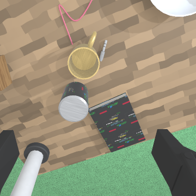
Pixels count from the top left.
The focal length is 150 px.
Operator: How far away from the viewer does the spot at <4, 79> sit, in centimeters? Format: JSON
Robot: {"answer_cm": 40.0}
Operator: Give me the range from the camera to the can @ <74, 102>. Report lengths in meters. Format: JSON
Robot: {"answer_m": 0.360}
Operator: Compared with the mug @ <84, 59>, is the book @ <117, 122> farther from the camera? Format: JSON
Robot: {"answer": true}
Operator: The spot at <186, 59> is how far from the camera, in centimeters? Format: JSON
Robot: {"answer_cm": 45.1}
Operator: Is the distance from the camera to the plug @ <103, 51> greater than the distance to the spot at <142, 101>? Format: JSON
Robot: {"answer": false}
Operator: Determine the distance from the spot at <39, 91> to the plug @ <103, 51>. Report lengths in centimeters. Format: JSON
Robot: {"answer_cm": 22.4}
